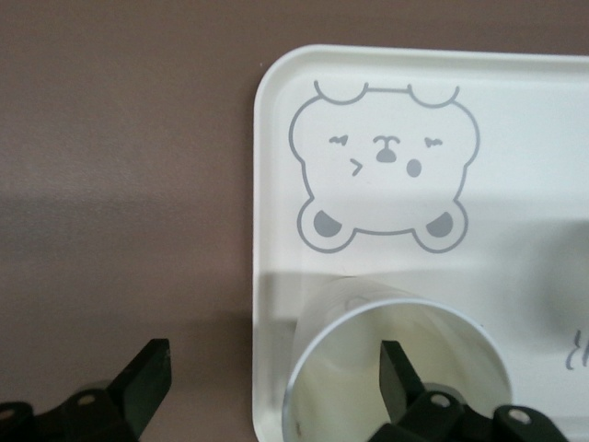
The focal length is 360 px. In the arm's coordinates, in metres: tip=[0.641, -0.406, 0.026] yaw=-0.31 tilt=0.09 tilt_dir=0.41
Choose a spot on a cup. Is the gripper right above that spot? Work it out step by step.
Cup: pixel (350, 387)
Going straight down, the gripper lands at: (274, 341)
Gap right in the picture ≈ 0.039 m
Gap up in the picture ≈ -0.024 m
Picture right, in the arm's axes = (cos(yaw), sin(yaw)) = (cos(-0.31), sin(-0.31)) = (0.952, -0.305)
Picture up, in the arm's axes = (-sin(yaw), cos(yaw)) = (0.305, 0.952)
Move = gap right × picture right + gap up × picture up = 0.039 × (0.952, -0.305) + (-0.024) × (0.305, 0.952) = (0.030, -0.035) m
Goal = tip + move = (0.641, -0.406) + (0.030, -0.035) = (0.671, -0.441) m
Length of the move = √(0.030² + (-0.035)²) = 0.046 m
Lined up (within 0.02 m)? 0.046 ≥ 0.02, so no
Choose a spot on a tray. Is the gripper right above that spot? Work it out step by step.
Tray: pixel (515, 184)
Going straight down, the gripper lands at: (274, 341)
Gap right in the picture ≈ 0.133 m
Gap up in the picture ≈ 0.081 m
Picture right, in the arm's axes = (cos(yaw), sin(yaw)) = (cos(-0.31), sin(-0.31)) = (0.952, -0.305)
Picture up, in the arm's axes = (-sin(yaw), cos(yaw)) = (0.305, 0.952)
Move = gap right × picture right + gap up × picture up = 0.133 × (0.952, -0.305) + 0.081 × (0.305, 0.952) = (0.151, 0.037) m
Goal = tip + move = (0.641, -0.406) + (0.151, 0.037) = (0.792, -0.369) m
Length of the move = √(0.151² + 0.037²) = 0.155 m
Lined up (within 0.02 m)? 0.155 ≥ 0.02, so no
